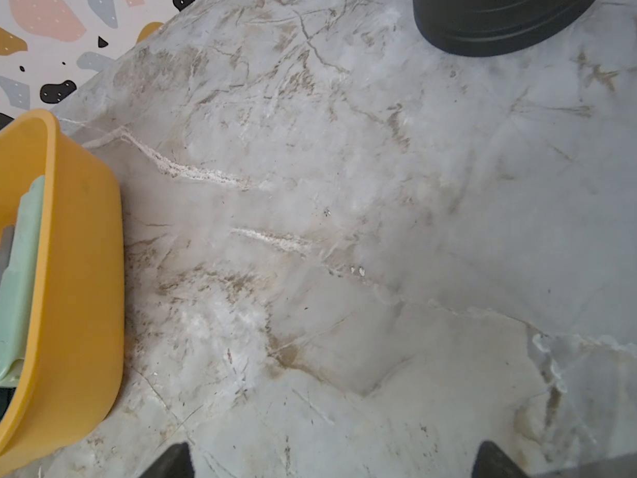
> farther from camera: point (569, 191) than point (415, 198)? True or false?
False.
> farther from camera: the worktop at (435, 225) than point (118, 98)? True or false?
False.
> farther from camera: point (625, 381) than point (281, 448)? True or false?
False.
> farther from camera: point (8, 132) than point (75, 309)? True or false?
True.
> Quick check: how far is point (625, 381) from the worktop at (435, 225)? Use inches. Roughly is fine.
It's about 4 inches.
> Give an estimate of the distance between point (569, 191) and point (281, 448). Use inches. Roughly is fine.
About 8 inches.
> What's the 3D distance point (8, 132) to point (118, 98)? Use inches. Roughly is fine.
I get 5 inches.
